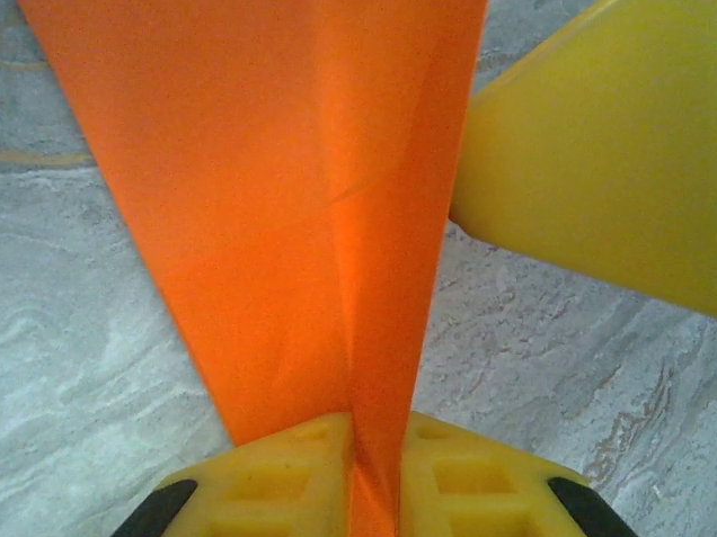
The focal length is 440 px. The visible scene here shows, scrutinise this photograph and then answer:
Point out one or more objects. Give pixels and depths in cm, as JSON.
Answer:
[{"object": "grey marbled table", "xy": [89, 372], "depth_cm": 7.6}, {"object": "orange paper", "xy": [281, 202], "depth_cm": 8.8}]

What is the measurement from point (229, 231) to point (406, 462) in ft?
0.17

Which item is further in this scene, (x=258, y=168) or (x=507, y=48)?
(x=507, y=48)

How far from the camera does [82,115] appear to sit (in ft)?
0.25

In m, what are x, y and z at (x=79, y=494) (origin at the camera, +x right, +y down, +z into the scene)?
(-0.047, 0.038, 0.075)

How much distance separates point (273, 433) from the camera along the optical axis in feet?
0.26

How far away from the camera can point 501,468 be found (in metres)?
0.07

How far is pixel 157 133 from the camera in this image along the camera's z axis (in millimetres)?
80

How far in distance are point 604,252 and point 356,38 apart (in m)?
0.07

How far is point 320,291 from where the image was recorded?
0.298 feet

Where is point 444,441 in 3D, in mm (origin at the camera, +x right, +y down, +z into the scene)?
(15, 30, 75)

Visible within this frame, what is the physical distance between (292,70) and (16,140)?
0.163ft

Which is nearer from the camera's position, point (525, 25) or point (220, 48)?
point (220, 48)

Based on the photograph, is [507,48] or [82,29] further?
[507,48]

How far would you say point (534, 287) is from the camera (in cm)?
12.1

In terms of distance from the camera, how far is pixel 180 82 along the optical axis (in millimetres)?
81

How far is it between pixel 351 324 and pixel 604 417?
0.09 m

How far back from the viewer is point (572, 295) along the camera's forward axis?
12.7 centimetres
